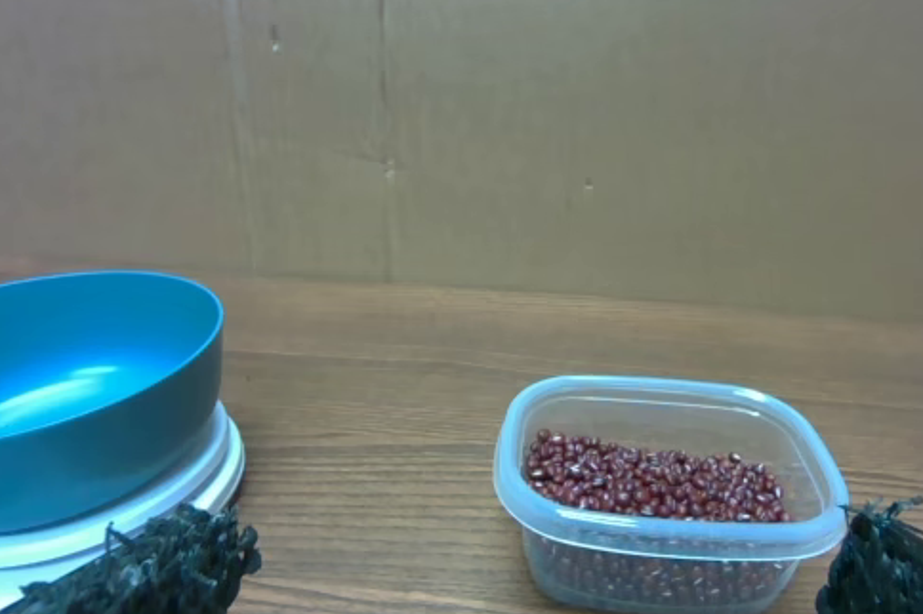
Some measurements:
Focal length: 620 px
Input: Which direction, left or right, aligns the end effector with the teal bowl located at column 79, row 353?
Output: left
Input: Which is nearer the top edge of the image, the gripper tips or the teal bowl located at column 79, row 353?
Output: the teal bowl located at column 79, row 353
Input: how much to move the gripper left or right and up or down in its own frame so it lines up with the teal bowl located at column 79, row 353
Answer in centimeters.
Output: left 27.7, down 9.9
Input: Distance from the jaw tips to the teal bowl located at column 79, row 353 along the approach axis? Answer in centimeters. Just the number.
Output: 25.0
